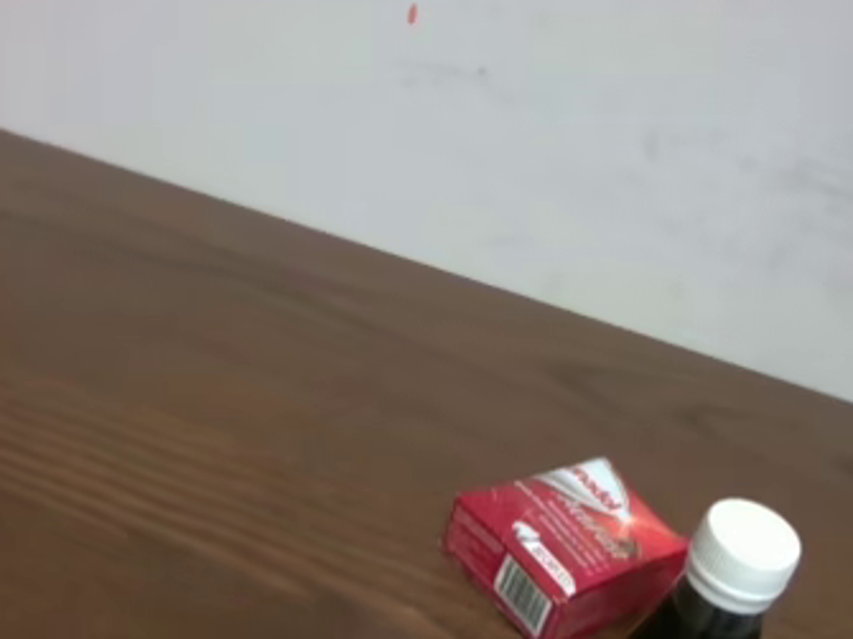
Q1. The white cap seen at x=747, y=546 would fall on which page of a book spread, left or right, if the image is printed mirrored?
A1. Left.

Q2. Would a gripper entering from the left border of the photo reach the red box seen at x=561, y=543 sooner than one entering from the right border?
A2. No.

